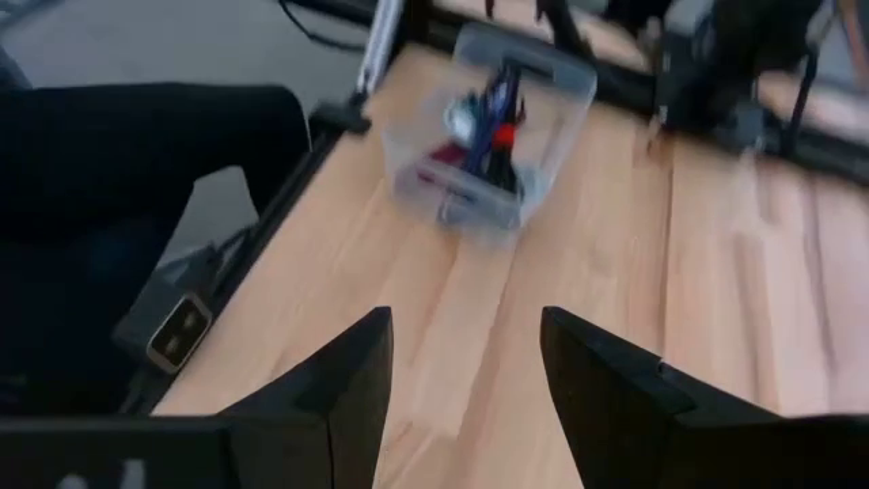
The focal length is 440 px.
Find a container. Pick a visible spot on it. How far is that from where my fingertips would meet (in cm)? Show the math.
Where the fingertips would meet: pixel (474, 322), depth ≈ 10.9 cm
Container: pixel (456, 198), depth ≈ 39.1 cm
Forward = object depth - fingertip depth = 39.1 - 10.9 = 28.2 cm
Right of the fingertips ≈ 1.2 cm
Down from the fingertips ≈ -6.1 cm
Distance = √(forward² + right² + down²) = √(28.2² + 1.2² + (-6.1)²) = 28.9 cm
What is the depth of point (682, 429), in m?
0.057
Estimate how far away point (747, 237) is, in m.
0.437
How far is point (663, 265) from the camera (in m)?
0.405
